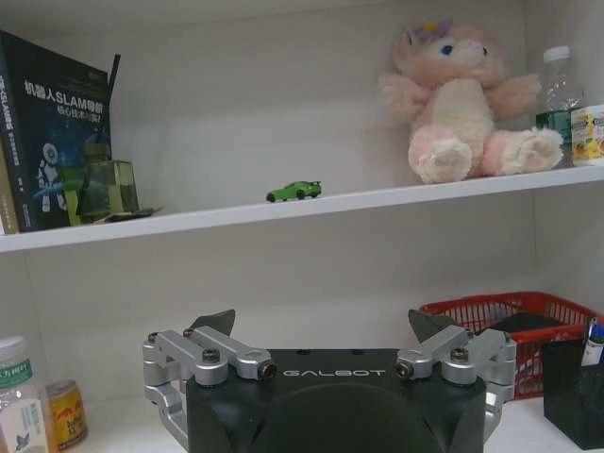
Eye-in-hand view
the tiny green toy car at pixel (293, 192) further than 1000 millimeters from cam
No.
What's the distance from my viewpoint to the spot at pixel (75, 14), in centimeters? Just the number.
57.2
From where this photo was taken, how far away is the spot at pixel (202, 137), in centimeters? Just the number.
66.9
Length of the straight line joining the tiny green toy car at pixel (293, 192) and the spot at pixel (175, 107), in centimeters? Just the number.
31.6
